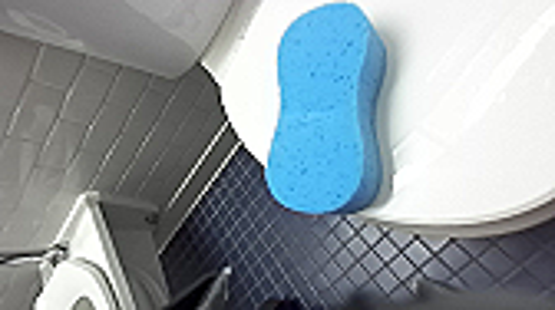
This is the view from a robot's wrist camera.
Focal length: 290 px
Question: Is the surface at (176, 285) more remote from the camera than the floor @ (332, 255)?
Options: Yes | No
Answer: Yes

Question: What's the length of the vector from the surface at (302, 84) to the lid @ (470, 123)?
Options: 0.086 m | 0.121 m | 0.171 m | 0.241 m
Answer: 0.171 m

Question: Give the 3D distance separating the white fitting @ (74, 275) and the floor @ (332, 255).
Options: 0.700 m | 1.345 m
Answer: 0.700 m

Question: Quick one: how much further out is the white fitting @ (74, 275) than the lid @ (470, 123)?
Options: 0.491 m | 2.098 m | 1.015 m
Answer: 0.491 m

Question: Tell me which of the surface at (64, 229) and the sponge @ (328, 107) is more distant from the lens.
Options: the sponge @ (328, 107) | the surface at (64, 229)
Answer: the surface at (64, 229)

